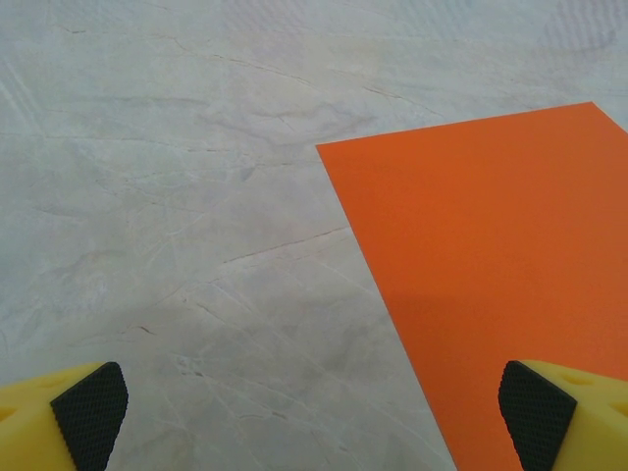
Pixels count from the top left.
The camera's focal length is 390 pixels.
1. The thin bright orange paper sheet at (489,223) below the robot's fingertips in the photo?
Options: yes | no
no
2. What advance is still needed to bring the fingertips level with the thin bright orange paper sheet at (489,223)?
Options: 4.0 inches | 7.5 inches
4.0 inches
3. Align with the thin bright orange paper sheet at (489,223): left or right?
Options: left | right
right
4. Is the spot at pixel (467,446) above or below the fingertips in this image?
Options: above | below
below
